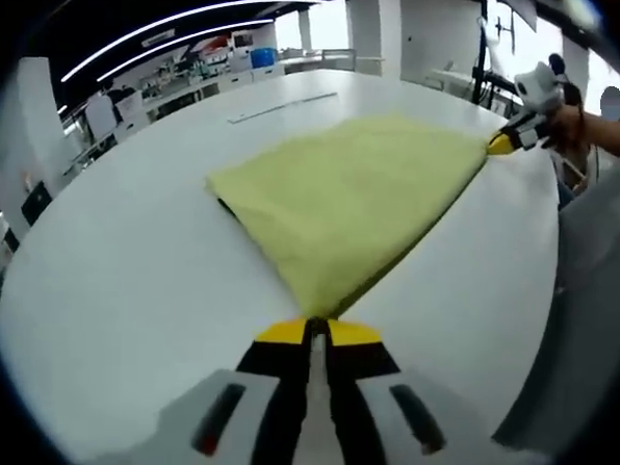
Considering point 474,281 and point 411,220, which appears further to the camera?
point 411,220

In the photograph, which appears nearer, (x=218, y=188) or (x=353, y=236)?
(x=353, y=236)

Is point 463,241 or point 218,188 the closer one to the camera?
point 463,241

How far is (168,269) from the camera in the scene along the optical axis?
0.168m

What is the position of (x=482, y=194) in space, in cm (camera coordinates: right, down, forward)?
(20.3, -4.5, 19.9)

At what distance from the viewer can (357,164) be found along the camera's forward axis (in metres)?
0.242

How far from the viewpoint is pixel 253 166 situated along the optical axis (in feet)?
0.847

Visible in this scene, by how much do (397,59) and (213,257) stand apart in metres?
5.078

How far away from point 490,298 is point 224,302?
202 mm

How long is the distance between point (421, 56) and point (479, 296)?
5487 mm

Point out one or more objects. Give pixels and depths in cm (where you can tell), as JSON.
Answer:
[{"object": "wide white table", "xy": [127, 286]}, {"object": "yellow garment", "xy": [353, 203], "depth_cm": 19.8}]

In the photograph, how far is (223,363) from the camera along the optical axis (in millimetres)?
115

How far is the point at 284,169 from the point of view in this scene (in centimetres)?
24.4

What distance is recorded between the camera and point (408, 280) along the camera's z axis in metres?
0.144

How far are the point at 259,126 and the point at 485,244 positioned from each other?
0.404 metres

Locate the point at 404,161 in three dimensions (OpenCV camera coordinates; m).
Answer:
(0.116, -0.088, 0.245)

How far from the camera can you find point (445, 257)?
0.498 ft

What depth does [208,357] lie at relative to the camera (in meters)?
0.117
